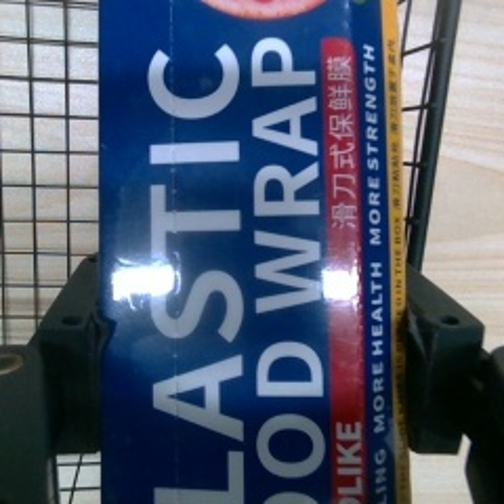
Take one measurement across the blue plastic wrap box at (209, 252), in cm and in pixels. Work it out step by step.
Real size ≈ 5.1 cm
Edges: (99, 252), (404, 252)
Size in pixels = 404 - 99 = 305 px
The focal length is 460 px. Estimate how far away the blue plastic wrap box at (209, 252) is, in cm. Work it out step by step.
Distance = focal length × real size / size in pixels = 460 × 5.1 / 305 = 7.7 cm
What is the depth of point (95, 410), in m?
0.076
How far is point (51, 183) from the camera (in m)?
0.173
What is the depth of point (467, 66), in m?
0.175
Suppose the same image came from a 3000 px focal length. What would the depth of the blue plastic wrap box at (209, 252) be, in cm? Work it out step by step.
Distance = focal length × real size / size in pixels = 3000 × 5.1 / 305 = 50.2 cm
